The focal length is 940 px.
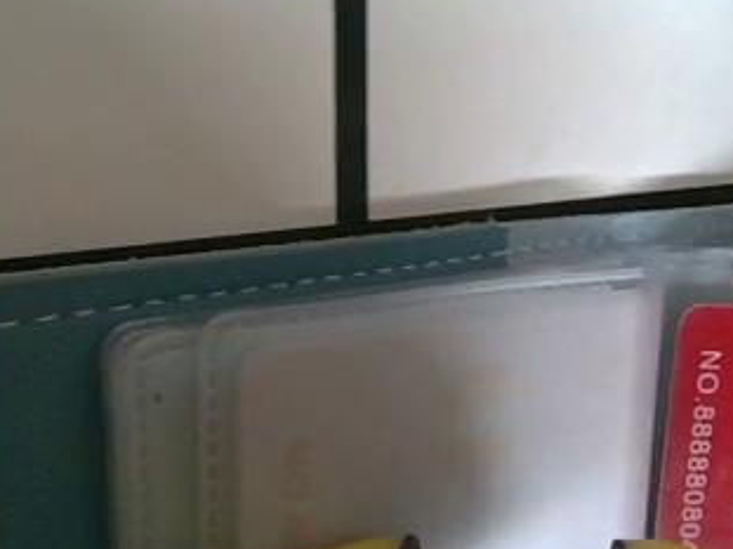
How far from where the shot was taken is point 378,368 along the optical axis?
3.60 inches

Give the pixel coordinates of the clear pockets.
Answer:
[434,425]

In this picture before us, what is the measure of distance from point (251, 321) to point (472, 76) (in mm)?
38

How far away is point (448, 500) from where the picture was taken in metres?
0.099

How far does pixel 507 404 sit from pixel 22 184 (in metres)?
0.052

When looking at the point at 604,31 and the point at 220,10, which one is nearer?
the point at 220,10

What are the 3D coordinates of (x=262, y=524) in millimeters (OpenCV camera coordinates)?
(-9, 23, 88)

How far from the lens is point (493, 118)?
4.16 inches

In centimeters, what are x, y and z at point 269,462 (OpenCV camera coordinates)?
(-0.9, 1.7, 8.7)

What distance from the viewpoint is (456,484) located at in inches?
3.88

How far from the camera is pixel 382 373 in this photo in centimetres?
9.2

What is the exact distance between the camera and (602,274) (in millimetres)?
105

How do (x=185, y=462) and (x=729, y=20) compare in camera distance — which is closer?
(x=185, y=462)

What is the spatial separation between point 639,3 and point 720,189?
0.102 feet

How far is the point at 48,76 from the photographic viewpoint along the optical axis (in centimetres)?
8.2

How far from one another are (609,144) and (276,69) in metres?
0.046

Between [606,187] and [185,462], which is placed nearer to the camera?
[185,462]

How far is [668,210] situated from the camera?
11.6 cm
